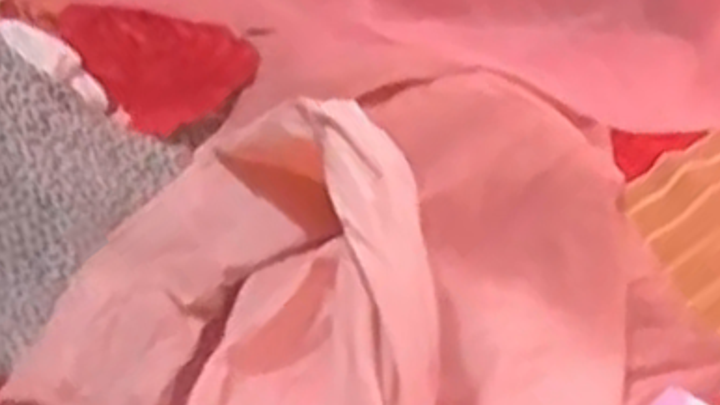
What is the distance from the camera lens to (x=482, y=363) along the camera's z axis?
0.674m

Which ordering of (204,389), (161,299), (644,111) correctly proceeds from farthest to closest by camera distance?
(644,111), (161,299), (204,389)

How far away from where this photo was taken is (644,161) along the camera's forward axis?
0.892 meters

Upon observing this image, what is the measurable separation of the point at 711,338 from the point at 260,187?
0.261m

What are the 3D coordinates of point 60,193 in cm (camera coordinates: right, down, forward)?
(-17.2, -0.5, 76.3)

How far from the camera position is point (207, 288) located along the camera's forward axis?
0.710 m

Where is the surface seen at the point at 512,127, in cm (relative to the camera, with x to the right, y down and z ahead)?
(8.7, -4.3, 76.9)

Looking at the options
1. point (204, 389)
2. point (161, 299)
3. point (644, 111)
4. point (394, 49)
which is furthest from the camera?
point (644, 111)

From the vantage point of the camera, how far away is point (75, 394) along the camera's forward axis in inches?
26.50

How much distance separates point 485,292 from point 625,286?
8.0cm

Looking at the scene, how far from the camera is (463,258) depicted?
0.730 m

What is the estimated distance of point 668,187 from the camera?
2.858 ft

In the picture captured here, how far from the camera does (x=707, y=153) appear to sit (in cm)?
91.3

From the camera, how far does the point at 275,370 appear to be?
0.651 m

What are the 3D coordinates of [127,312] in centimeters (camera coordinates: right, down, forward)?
(-12.1, 5.8, 69.2)

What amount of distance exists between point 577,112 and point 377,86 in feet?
0.477

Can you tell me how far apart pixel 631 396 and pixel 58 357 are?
293 millimetres

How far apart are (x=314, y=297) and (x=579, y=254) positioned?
14.7cm

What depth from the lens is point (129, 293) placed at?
2.291 ft

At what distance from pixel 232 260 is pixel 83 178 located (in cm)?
11.8

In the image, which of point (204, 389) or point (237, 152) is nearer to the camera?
point (204, 389)

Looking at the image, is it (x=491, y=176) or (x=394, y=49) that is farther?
(x=394, y=49)

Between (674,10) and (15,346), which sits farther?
(674,10)
